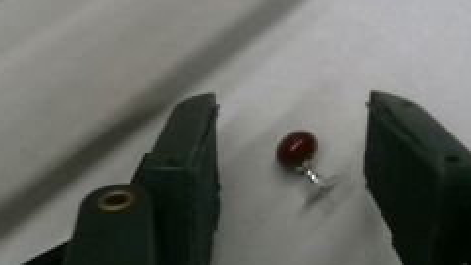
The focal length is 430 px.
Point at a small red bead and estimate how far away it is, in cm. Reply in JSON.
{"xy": [297, 146], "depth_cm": 11.1}
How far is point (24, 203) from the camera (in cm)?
10.8
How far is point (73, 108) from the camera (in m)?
0.120
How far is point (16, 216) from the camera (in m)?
0.106
